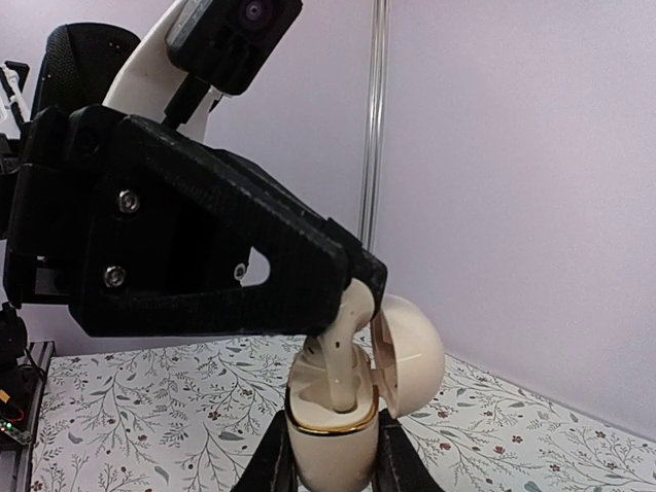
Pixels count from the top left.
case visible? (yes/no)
yes
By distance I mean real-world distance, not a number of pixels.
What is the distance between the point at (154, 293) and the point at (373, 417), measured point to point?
2.7 inches
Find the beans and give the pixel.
not found
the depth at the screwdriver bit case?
can't see any screwdriver bit case
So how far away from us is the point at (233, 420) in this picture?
16.4 inches
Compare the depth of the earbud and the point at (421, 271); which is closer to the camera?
the earbud
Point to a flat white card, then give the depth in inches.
not in this picture
